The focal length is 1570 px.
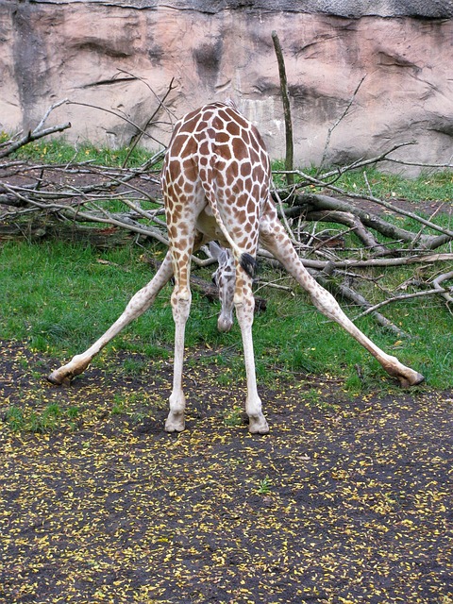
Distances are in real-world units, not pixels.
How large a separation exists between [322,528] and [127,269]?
7781 millimetres

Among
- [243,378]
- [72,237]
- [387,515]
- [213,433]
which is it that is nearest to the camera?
[387,515]

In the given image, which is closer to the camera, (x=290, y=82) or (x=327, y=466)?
(x=327, y=466)

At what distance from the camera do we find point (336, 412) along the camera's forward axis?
1014 cm

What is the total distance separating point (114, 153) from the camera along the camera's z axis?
68.1 ft

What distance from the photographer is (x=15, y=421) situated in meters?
9.59

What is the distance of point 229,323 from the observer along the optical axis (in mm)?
11547

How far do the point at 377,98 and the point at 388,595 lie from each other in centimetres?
1573

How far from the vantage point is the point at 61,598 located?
251 inches

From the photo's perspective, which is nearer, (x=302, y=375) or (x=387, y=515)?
(x=387, y=515)

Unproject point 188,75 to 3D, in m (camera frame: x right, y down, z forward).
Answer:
(-0.52, -3.10, 21.61)

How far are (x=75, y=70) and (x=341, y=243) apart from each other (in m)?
7.73

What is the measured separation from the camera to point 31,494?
808 cm

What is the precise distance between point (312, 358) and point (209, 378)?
3.22 ft

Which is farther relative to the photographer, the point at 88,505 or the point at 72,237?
the point at 72,237

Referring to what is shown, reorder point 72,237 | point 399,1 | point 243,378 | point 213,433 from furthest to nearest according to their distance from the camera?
1. point 399,1
2. point 72,237
3. point 243,378
4. point 213,433

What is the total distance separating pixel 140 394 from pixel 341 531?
11.1 feet

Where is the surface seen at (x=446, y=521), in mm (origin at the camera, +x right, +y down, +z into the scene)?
(1064, 1060, 7602)

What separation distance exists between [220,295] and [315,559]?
4.73 meters

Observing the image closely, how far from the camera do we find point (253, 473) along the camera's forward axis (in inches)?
334

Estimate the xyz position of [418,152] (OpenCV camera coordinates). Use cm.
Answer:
(267, -208, 2186)

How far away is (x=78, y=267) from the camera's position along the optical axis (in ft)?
49.8

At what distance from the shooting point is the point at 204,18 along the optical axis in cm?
2120
